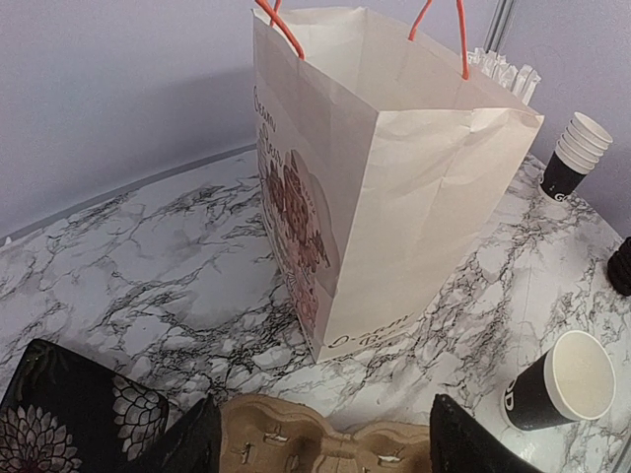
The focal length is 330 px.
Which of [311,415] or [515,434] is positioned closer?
[311,415]

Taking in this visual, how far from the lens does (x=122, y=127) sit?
1.349 feet

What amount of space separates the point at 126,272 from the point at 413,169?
1.196 feet

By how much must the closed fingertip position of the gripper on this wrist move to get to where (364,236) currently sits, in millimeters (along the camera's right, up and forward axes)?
(22, 56, 84)

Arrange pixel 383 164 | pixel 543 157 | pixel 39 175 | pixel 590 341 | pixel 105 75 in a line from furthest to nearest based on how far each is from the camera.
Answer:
pixel 543 157 > pixel 39 175 > pixel 105 75 > pixel 590 341 > pixel 383 164

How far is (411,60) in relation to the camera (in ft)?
0.77

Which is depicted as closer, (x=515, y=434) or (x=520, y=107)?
(x=520, y=107)

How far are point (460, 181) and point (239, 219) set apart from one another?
32.8 cm

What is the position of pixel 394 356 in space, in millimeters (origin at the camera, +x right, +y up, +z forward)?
(78, -121, 337)

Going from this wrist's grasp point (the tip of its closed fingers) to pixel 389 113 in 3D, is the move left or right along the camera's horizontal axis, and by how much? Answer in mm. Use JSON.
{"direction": "right", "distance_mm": 25}

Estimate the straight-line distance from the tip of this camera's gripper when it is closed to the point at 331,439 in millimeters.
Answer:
188

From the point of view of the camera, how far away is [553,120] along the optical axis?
647 millimetres

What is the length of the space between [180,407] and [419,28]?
744 millimetres

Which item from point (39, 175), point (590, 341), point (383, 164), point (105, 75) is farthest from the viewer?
point (39, 175)

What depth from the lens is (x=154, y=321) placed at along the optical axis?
1.087 ft

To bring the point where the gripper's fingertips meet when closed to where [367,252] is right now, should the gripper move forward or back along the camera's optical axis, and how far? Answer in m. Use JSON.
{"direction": "forward", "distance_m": 0.097}

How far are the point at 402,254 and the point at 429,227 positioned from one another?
1.01 inches

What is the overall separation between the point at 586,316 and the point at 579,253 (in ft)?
0.45

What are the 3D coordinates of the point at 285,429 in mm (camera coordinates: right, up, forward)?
(-32, -161, 257)

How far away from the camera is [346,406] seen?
0.979ft

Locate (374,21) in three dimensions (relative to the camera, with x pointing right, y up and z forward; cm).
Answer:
(4.8, 20.4, 25.6)

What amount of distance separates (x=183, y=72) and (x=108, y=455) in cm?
48.1

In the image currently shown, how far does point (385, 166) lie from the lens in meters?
0.14

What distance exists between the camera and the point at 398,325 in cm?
31.4

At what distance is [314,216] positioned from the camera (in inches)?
8.19

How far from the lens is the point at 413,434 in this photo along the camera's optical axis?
246mm

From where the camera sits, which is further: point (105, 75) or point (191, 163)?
point (191, 163)
